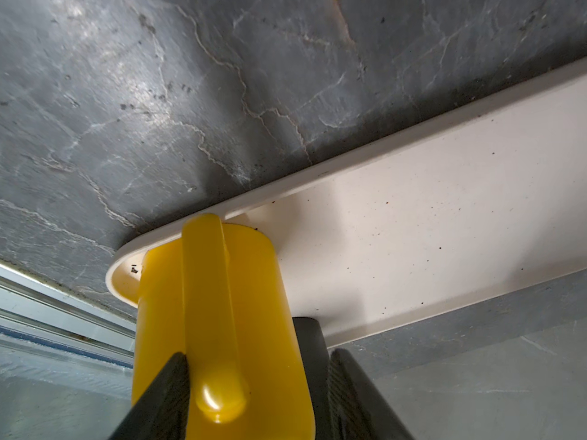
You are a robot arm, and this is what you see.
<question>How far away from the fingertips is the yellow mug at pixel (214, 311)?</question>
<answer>2.2 cm</answer>
